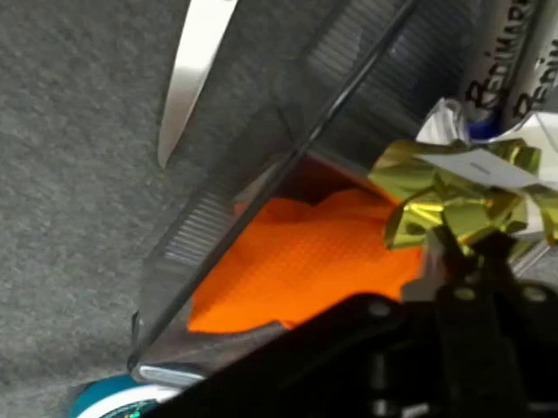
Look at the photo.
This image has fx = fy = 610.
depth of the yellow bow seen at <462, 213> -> It's about 15.3 centimetres away.
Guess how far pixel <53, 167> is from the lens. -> It's about 24.7 centimetres away.
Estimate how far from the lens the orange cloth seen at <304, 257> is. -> Roughly 20.9 centimetres.
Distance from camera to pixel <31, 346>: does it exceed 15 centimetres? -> Yes
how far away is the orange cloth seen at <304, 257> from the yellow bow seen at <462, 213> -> Estimated: 6.9 centimetres.
